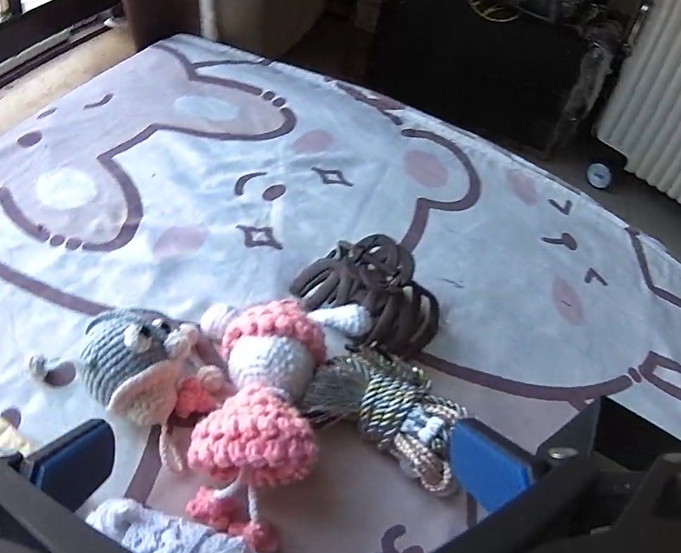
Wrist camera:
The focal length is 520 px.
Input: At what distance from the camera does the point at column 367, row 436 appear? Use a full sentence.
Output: Measured from the camera, the point at column 367, row 436 is 274 mm away.
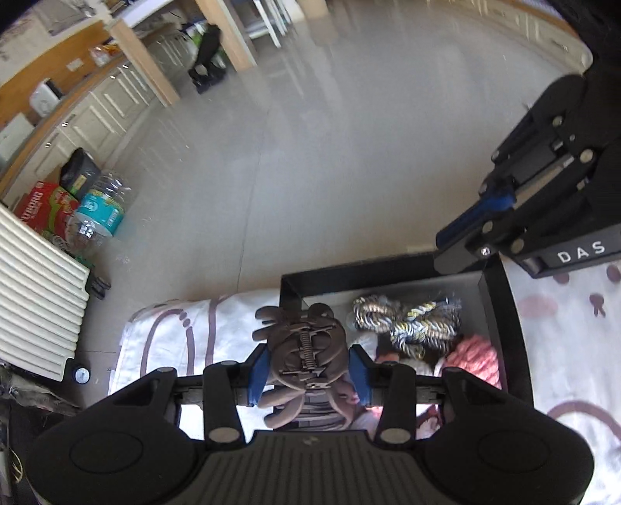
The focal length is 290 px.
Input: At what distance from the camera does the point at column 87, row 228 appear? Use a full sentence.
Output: Measured from the camera, the point at column 87, row 228 is 756 mm away.
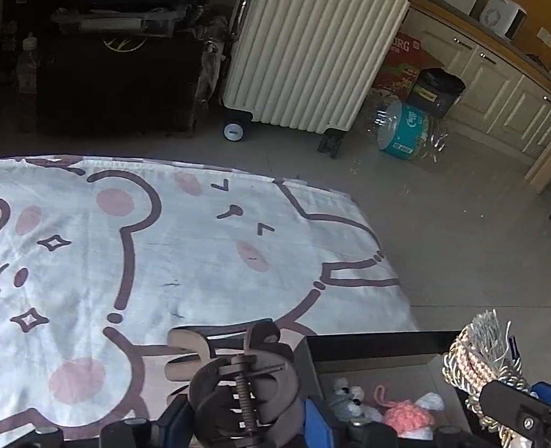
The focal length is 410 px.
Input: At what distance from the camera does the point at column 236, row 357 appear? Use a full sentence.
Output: Measured from the camera, the point at column 236, row 357 is 144 mm away.
